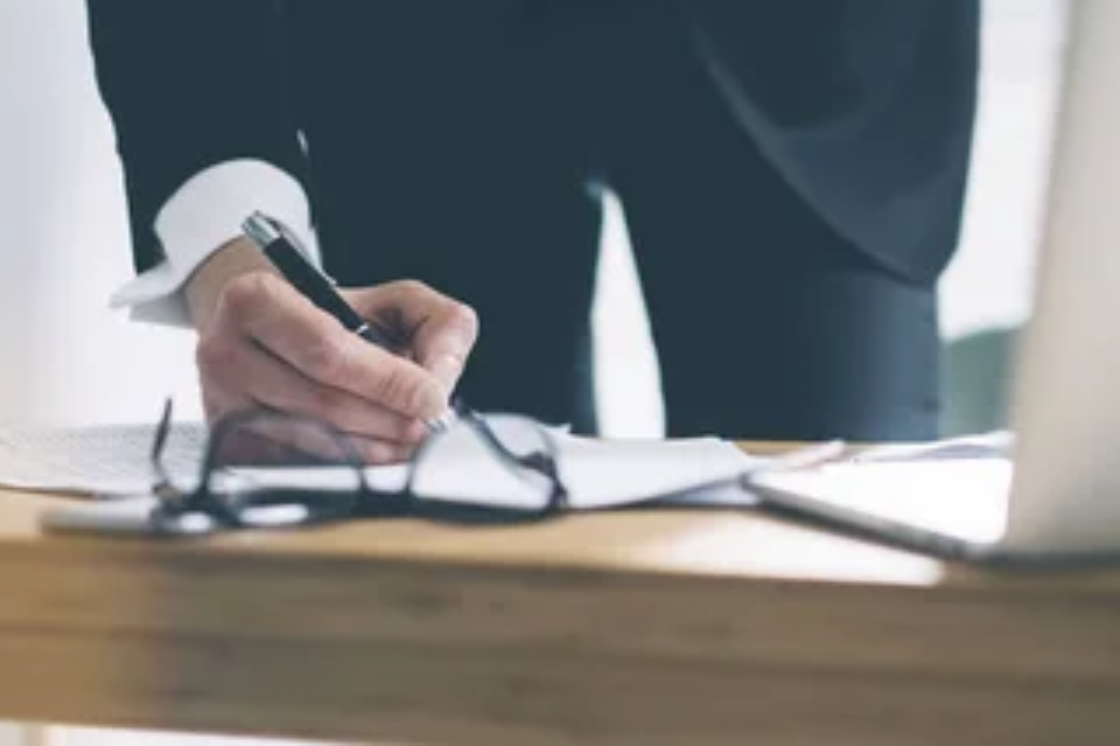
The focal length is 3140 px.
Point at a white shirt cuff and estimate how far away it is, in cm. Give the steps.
Location: (211, 232)
Edges: (113, 306), (285, 173)
Size in the image = √((285 - 113)² + (306 - 173)²) = 217 px
True size ≈ 9.5 cm
Depth = focal length × true size / size in the image = 3140 × 9.5 / 217 = 137.5 cm
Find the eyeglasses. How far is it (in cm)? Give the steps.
Location: (358, 485)
Edges: (155, 481), (558, 471)
Size in the image = √((558 - 155)² + (481 - 471)²) = 403 px
True size ≈ 12.7 cm
Depth = focal length × true size / size in the image = 3140 × 12.7 / 403 = 99.0 cm
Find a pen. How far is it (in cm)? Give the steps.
Location: (320, 288)
Edges: (250, 215), (449, 425)
Size in the image = √((449 - 250)² + (425 - 215)²) = 289 px
True size ≈ 11.7 cm
Depth = focal length × true size / size in the image = 3140 × 11.7 / 289 = 127.1 cm
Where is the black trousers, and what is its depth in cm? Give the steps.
Location: (680, 208)
Edges: (414, 89), (932, 418)
Size in the image = √((932 - 414)² + (418 - 89)²) = 614 px
True size ≈ 33.5 cm
Depth = focal length × true size / size in the image = 3140 × 33.5 / 614 = 171.3 cm
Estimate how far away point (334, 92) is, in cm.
174.9
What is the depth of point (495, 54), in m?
1.71
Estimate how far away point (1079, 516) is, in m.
0.85
